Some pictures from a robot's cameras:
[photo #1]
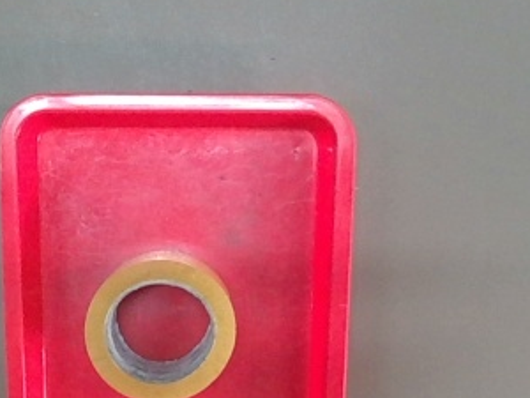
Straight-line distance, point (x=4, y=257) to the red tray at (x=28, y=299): 4cm.
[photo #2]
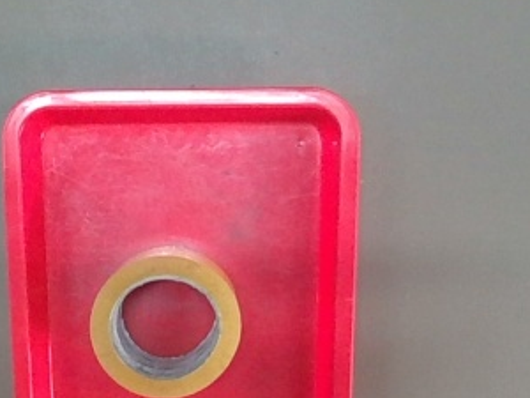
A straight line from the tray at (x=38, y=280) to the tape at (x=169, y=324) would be 11cm long.
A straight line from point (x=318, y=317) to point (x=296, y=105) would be 17cm long.
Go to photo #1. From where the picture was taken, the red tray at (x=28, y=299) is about 51cm away.
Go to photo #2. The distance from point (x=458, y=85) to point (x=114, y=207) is 28cm.
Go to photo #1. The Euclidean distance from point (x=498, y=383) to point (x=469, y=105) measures 22cm.
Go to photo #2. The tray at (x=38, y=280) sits 52cm from the camera.
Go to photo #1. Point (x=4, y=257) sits 50cm from the camera.
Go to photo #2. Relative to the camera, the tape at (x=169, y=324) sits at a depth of 54cm.
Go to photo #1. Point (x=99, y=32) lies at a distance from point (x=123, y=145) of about 9cm.
